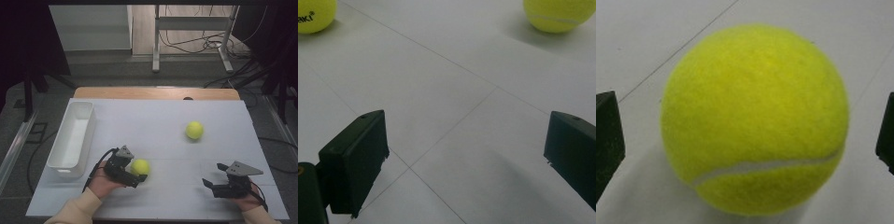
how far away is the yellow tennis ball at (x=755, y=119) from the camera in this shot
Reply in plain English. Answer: Its depth is about 71 millimeters.
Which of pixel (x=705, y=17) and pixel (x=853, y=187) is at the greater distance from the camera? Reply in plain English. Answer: It would be pixel (x=705, y=17).
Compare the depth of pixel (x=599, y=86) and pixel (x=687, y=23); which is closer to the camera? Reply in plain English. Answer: Pixel (x=599, y=86) is in front.
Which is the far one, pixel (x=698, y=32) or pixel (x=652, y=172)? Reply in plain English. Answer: Pixel (x=698, y=32) is the more distant one.
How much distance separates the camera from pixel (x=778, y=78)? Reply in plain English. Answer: It's roughly 74 millimeters from the lens.
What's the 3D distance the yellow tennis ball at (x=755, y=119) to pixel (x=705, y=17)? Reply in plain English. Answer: About 107 millimeters apart.
